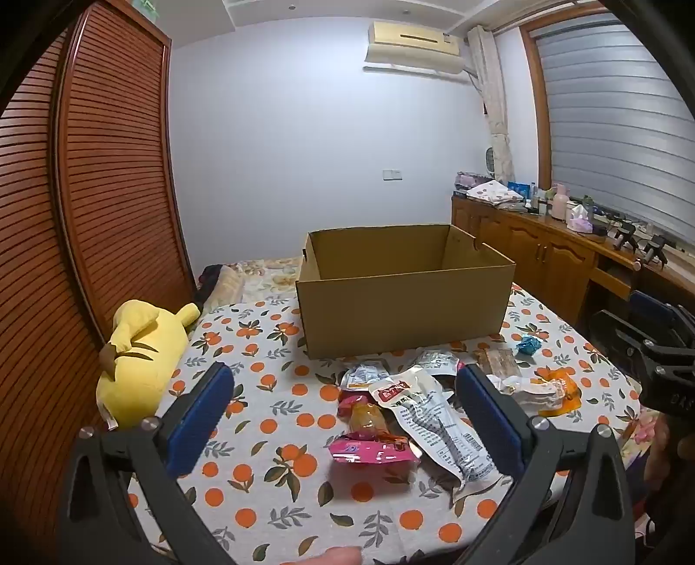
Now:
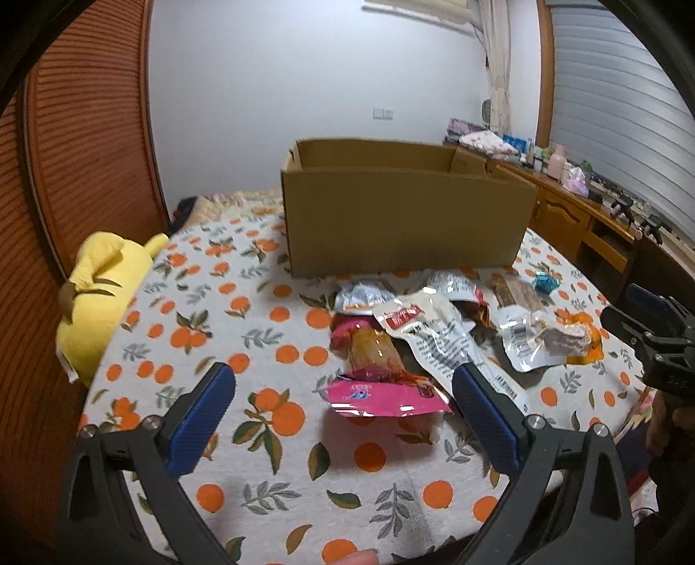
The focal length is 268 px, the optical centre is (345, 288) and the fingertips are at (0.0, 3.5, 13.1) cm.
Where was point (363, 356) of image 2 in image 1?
[357, 422]
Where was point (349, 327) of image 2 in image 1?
[351, 400]
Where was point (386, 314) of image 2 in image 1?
[379, 390]
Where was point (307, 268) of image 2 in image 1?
[320, 353]
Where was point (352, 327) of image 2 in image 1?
[352, 400]
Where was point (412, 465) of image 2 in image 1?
[393, 498]
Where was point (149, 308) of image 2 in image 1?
[192, 379]
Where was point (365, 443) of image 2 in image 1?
[360, 482]
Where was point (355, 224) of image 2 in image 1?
[356, 319]
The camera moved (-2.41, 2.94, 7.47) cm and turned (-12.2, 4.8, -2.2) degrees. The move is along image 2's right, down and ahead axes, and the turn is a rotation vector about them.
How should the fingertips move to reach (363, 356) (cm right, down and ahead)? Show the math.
Match in image 1: (357, 422)
Lens distortion: small
Without the rotation = (357, 422) rotated by (12.2, -4.8, 2.2) degrees = (331, 357)
Disparity in x = 331 - 363 = -32 px
Pixels from centre = 331 - 345 = -14 px
Depth = (focal length * move right - pixels from centre * move ahead) / disparity = (268 * (-2.41) - (-14) * 7.47) / (-32) = (-645.88 - (-104.58)) / (-32) = -541.3 / (-32) = 16.9 cm
Right of the camera = (x - centre x) * depth / focal length = (363 - 345) * 16.9 / 268 = 1.1 cm
Down from the camera = (y - centre y) * depth / focal length = (356 - 288) * 16.9 / 268 = 4.3 cm
From the fingertips = (right, down, depth) - fingertips = (1.1, 4.3, 16.9) - (0.0, 3.5, 13.1) = (1.1, 0.8, 3.8) cm
Would closing now pinch that exact spot? no
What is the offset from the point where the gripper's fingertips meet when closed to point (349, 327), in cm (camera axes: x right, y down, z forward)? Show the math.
Match in image 1: (351, 400)
Lens distortion: small
Without the rotation = (351, 400) rotated by (12.2, -4.8, 2.2) degrees = (326, 337)
Disparity in x = 326 - 349 = -23 px
Pixels from centre = 326 - 345 = -19 px
Depth = (focal length * move right - pixels from centre * move ahead) / disparity = (268 * (-2.41) - (-19) * 7.47) / (-23) = (-645.88 - (-141.93)) / (-23) = -503.95 / (-23) = 21.9 cm
Right of the camera = (x - centre x) * depth / focal length = (349 - 345) * 21.9 / 268 = 0.3 cm
Down from the camera = (y - centre y) * depth / focal length = (327 - 288) * 21.9 / 268 = 3.2 cm
From the fingertips = (right, down, depth) - fingertips = (0.3, 3.2, 21.9) - (0.0, 3.5, 13.1) = (0.3, -0.3, 8.8) cm
Would closing now pinch that exact spot? no
